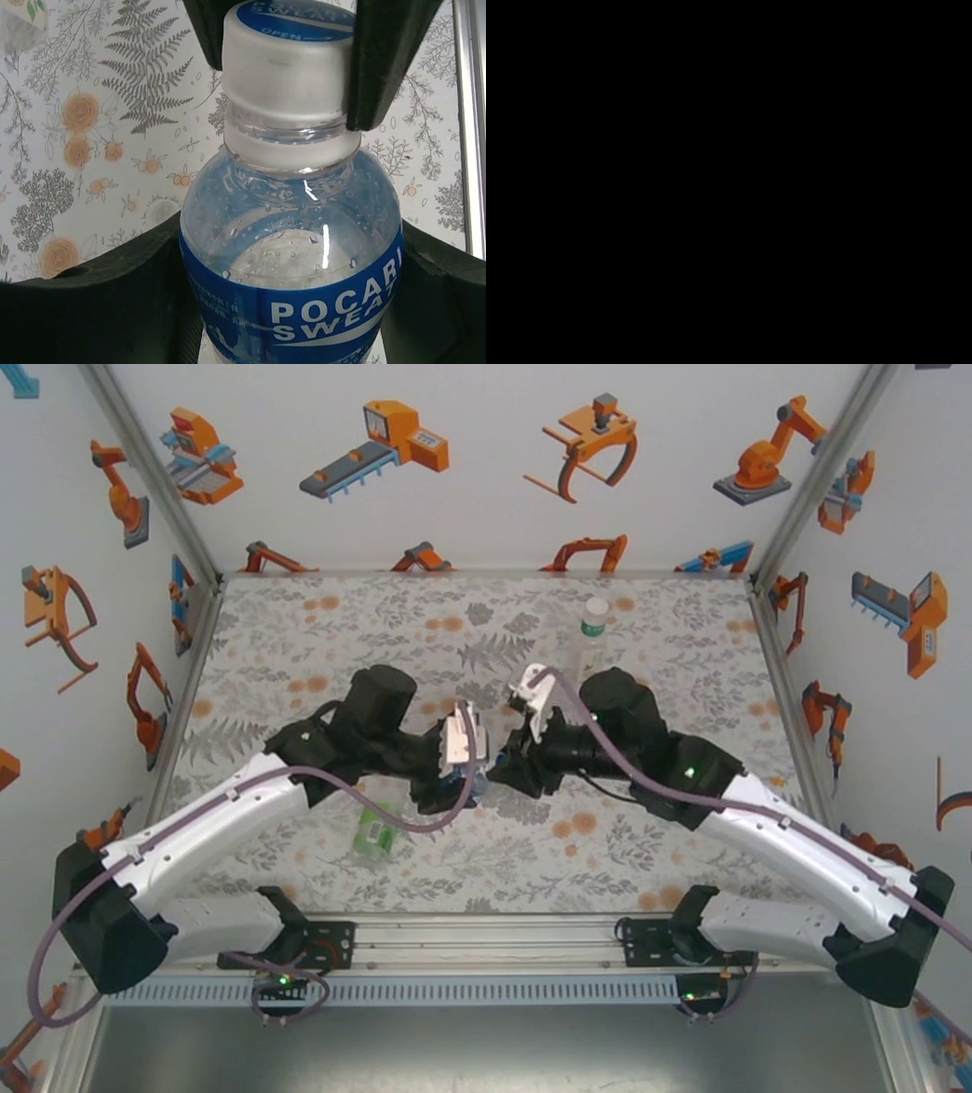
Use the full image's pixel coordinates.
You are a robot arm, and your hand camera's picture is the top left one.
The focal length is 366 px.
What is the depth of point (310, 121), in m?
0.070
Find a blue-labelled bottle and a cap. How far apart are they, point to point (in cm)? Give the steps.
Blue-labelled bottle: pixel (291, 280), depth ≈ 7.6 cm
Cap: pixel (286, 65), depth ≈ 6.4 cm
Gap in the image plane ≈ 4.2 cm
Depth gap = 7.6 - 6.4 = 1.2 cm
Straight-line distance = sqrt(gap in the image plane^2 + depth gap^2) = sqrt(4.2^2 + 1.2^2) = 4.4 cm
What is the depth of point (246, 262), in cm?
7.9
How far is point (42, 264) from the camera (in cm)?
35.3
